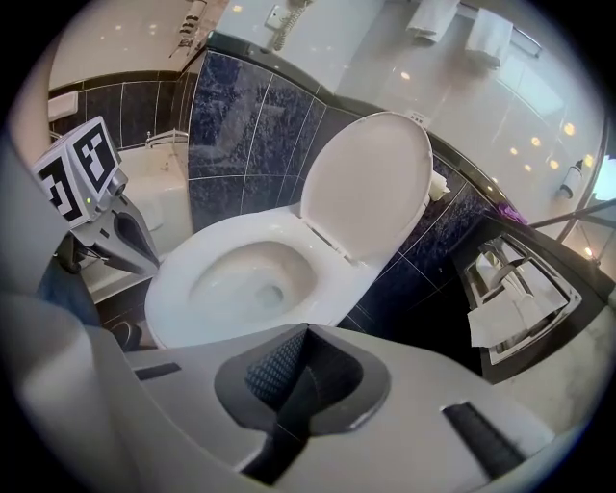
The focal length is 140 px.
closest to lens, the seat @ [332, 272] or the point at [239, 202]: the seat @ [332, 272]
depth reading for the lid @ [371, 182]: 377mm
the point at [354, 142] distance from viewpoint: 371mm
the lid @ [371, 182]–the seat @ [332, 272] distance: 279mm
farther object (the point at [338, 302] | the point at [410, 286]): the point at [410, 286]
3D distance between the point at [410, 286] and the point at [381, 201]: 475mm
